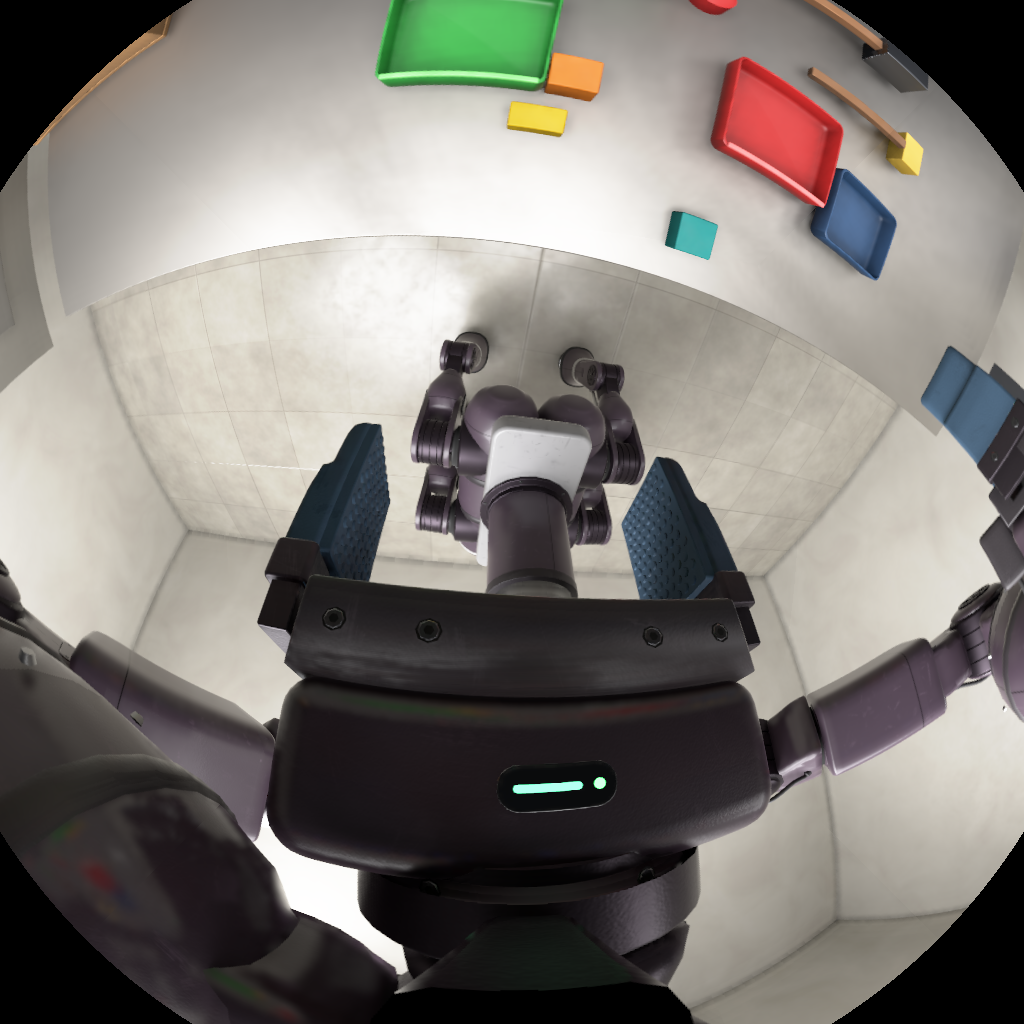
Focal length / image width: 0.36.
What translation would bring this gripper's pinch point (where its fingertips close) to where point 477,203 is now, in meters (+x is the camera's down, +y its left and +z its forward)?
(-0.269, 0.033, 0.116)

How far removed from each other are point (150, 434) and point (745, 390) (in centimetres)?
276.7

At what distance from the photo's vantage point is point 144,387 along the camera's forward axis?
3.246 feet

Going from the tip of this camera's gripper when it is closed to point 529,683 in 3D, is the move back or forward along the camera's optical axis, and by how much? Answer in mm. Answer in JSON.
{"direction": "back", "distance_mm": 74}

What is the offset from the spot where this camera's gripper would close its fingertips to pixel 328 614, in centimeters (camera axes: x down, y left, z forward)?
(3.1, 3.5, -7.2)

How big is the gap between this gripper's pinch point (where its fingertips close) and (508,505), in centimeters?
55.4

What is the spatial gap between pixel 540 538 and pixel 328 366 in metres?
1.000

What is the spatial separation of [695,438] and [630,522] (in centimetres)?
143.0

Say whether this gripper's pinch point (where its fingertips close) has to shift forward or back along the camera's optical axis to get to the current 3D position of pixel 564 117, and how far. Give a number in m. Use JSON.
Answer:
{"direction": "forward", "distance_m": 0.039}

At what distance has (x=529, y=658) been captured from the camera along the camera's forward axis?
60 mm

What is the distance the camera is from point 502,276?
910 mm

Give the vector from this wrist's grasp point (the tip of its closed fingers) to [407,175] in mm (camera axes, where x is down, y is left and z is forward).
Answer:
(-293, 97, 89)

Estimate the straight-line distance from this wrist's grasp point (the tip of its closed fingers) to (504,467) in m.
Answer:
0.556

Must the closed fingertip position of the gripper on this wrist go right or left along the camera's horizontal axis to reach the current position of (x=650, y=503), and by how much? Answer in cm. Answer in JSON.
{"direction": "right", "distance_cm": 4.8}

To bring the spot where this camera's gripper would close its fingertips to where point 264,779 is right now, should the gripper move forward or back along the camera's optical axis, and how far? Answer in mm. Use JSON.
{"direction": "forward", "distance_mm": 37}

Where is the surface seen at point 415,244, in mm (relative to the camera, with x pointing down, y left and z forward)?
(-766, 276, 821)

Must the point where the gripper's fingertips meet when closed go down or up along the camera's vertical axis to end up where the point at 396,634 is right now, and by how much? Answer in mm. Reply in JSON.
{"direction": "down", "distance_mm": 34}

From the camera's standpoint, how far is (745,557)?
2003mm

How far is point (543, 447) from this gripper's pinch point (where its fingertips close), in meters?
0.531

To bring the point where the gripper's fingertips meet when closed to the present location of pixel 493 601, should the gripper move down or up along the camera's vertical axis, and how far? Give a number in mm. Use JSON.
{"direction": "down", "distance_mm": 29}
